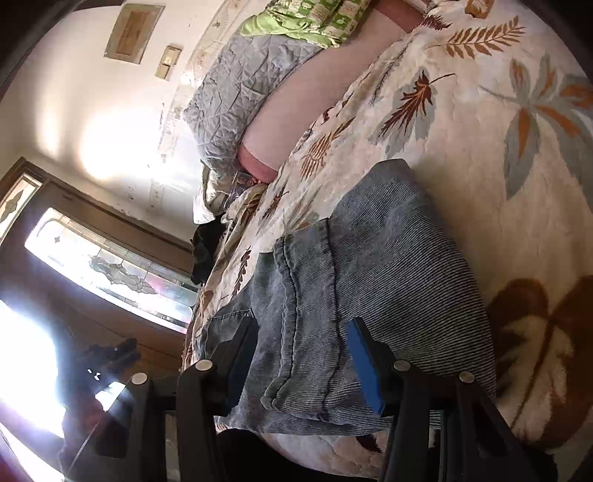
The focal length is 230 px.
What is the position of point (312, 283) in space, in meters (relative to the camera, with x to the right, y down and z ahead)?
(0.011, 0.020, 0.196)

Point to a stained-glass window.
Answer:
(111, 270)

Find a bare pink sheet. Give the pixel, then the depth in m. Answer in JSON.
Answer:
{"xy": [304, 99], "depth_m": 0.527}

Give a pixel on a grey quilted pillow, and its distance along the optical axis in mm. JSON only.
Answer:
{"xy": [237, 99], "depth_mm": 545}

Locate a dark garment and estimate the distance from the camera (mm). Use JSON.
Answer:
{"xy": [206, 252], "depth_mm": 933}

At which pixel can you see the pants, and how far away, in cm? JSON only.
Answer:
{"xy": [363, 281], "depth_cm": 14.5}

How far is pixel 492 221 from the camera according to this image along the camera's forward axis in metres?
0.09

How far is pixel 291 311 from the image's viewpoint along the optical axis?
0.673 ft

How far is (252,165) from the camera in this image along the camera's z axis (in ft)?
2.42

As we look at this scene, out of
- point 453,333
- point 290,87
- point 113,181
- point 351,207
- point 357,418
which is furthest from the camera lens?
point 113,181

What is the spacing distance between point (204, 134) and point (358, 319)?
83.6 cm

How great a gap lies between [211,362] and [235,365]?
0.01 m

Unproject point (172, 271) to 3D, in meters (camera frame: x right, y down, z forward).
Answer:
(-0.821, 0.070, 1.297)

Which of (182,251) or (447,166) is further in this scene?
(182,251)

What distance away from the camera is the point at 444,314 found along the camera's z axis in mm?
86

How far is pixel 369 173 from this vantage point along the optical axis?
17.0 centimetres

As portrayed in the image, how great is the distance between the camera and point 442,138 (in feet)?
0.47

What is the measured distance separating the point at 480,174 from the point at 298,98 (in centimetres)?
59.9

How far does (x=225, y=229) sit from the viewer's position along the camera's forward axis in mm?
980

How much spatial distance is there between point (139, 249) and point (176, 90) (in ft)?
3.24

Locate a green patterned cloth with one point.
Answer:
(311, 18)

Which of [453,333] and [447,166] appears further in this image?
[447,166]

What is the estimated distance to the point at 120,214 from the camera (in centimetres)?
118.5
